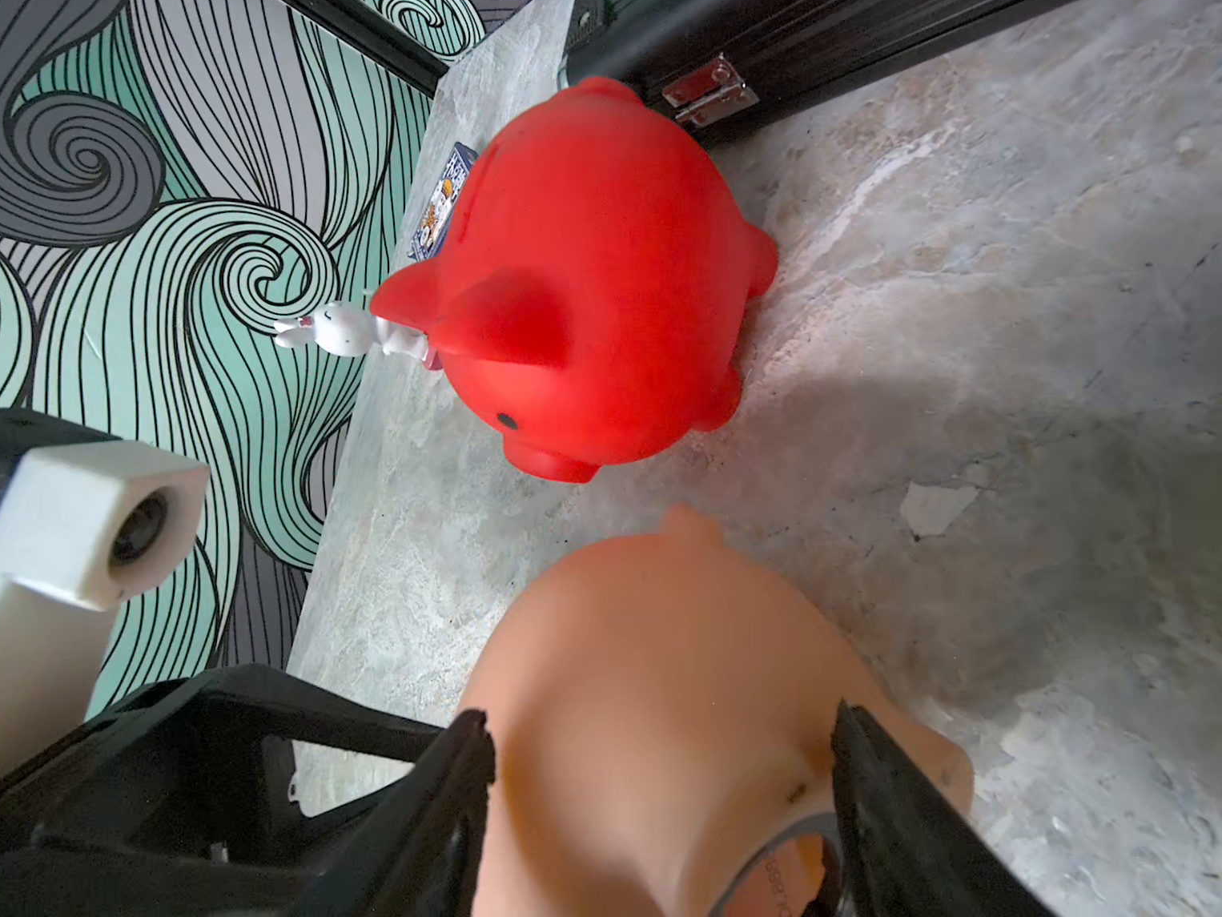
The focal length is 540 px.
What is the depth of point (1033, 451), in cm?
13.7
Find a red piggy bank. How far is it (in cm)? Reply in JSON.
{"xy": [588, 284], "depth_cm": 15.0}
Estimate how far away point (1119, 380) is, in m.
0.129
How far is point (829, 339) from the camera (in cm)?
18.4
